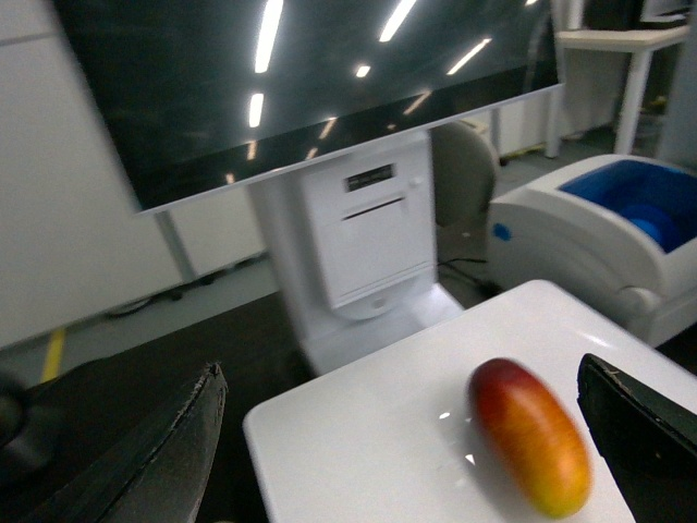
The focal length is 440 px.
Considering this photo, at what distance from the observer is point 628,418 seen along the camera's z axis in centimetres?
8.2

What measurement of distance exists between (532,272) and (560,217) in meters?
0.081

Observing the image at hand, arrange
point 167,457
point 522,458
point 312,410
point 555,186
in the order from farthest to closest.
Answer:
1. point 555,186
2. point 312,410
3. point 522,458
4. point 167,457

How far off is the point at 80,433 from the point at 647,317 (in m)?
0.627

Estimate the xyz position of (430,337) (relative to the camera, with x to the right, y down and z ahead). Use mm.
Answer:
(75, 71, 460)

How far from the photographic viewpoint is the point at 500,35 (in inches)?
14.67

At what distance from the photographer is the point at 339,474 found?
0.347m

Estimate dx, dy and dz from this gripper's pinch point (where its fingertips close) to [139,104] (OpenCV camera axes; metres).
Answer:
(-0.148, -0.128, 0.176)

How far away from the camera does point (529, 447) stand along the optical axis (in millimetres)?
285

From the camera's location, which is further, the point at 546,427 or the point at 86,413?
the point at 86,413

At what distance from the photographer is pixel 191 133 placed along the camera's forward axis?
0.966ft

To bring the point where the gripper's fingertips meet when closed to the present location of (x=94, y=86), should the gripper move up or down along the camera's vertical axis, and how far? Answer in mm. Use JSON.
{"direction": "up", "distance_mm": 133}

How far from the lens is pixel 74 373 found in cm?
58.2

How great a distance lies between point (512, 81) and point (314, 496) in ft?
1.265

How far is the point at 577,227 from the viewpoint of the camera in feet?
1.451

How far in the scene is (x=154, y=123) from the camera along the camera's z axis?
0.284m

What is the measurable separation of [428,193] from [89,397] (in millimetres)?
491

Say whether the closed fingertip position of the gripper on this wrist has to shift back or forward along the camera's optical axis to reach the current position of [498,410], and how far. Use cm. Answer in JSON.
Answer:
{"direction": "forward", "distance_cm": 21.0}

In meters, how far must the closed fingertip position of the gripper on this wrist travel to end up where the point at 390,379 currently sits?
0.331

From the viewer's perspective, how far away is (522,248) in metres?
0.511

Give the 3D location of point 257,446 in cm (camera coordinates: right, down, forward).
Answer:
(-8.7, 15.2, 37.5)

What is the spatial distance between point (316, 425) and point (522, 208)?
0.324 m

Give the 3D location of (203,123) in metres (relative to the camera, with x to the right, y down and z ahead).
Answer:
(-0.106, -0.099, 0.296)

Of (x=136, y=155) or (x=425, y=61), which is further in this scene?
(x=425, y=61)

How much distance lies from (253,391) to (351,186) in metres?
0.278

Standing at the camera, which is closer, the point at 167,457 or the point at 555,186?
the point at 167,457

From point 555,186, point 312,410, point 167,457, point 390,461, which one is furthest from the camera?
point 555,186
